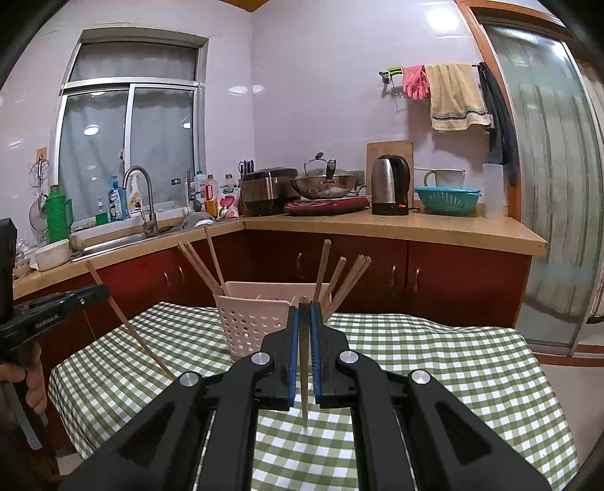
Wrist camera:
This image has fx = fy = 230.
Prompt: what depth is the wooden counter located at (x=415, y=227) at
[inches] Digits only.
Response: 22.1

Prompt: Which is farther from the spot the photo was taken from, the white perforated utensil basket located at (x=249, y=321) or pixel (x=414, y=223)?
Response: pixel (x=414, y=223)

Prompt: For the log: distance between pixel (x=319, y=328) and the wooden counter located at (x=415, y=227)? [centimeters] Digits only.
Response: 55.3

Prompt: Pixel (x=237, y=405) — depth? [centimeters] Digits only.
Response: 5.7

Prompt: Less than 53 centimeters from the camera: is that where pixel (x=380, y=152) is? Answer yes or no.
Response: no

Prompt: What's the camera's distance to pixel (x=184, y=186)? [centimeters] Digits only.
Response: 135.7

